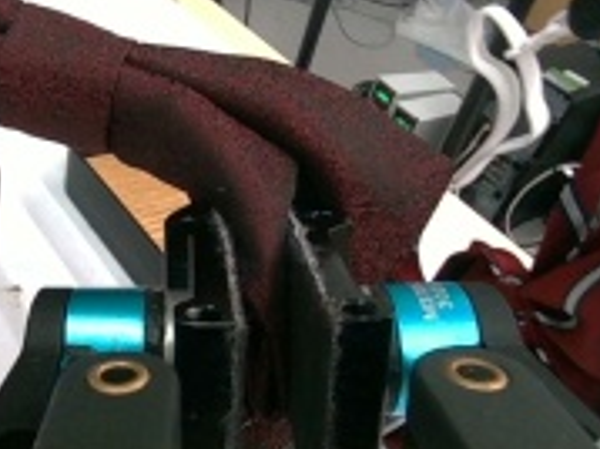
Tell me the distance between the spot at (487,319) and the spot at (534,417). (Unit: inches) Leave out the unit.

0.9

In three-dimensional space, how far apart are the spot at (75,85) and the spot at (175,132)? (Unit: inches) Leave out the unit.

0.5

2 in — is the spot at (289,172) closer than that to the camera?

no

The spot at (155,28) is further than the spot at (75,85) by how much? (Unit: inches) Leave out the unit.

17.8

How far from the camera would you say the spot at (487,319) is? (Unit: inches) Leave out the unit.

3.5

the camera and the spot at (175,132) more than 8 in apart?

no

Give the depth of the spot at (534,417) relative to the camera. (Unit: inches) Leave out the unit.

2.6

